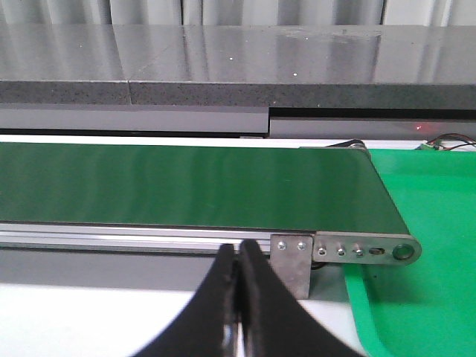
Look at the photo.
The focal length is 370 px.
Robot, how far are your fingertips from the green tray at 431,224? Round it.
around 14 in

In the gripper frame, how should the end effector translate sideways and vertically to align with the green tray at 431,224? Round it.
right 8 in; down 5 in

